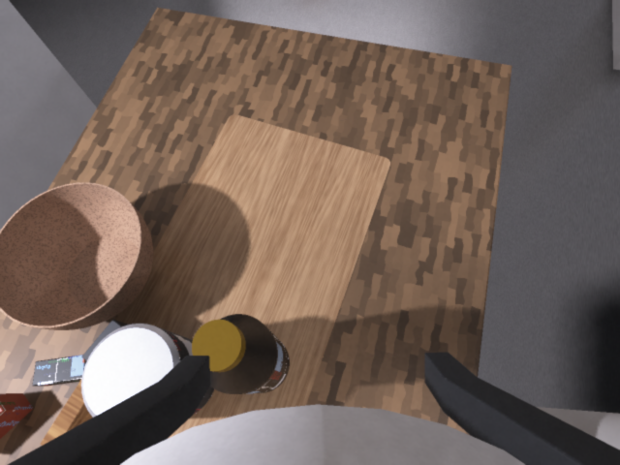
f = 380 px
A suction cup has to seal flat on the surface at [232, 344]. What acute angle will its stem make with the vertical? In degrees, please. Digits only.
0
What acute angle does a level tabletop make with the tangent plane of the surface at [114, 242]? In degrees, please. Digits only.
0
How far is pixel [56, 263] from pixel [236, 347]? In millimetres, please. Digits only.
305
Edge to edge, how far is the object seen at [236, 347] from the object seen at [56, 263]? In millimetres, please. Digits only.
103
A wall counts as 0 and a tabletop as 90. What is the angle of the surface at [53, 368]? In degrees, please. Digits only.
90
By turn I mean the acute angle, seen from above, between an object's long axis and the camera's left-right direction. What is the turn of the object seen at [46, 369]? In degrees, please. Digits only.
7
